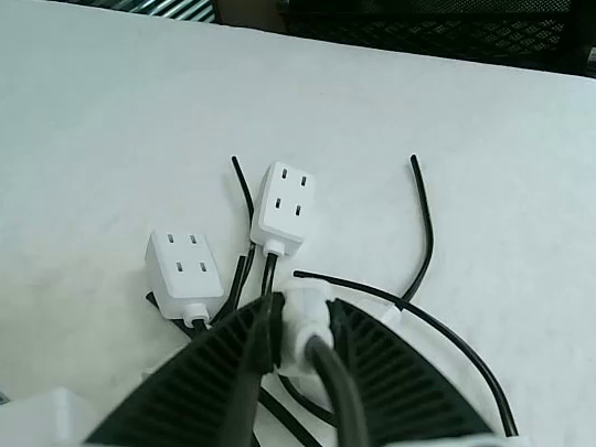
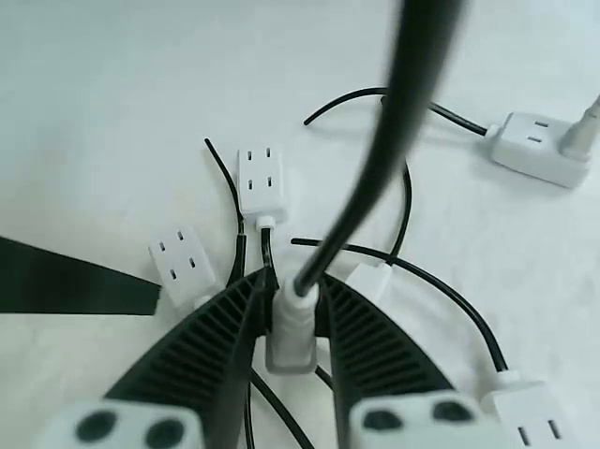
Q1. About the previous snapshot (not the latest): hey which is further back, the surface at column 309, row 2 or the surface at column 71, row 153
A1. The surface at column 309, row 2.

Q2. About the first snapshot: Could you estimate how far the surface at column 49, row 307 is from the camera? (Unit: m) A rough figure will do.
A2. 0.26 m.

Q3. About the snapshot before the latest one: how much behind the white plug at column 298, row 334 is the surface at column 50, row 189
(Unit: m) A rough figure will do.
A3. 0.21 m.

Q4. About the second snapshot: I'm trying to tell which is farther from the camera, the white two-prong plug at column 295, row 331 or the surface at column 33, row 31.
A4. The surface at column 33, row 31.

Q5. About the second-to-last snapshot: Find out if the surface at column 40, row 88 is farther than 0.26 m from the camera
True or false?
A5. True.

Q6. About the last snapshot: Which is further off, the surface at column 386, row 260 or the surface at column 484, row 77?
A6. The surface at column 484, row 77.

